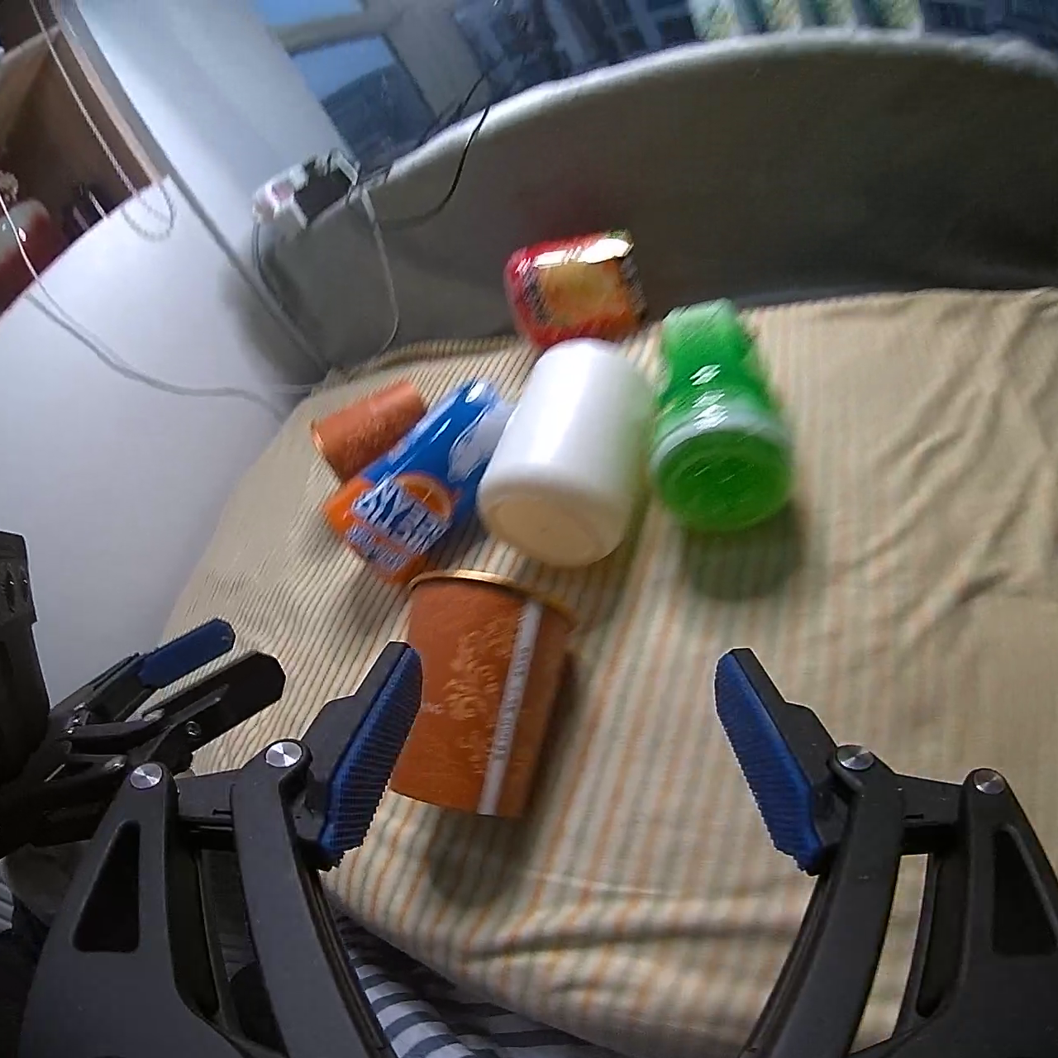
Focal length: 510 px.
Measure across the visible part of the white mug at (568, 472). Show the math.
Physical span: about 11.0 cm
Opposite edges: (530, 556), (622, 354)
Apparent span = sqrt((622 - 530)^2 + (556 - 354)^2) = 222 px
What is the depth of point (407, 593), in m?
0.29
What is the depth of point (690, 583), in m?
0.22
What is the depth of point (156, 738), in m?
0.10
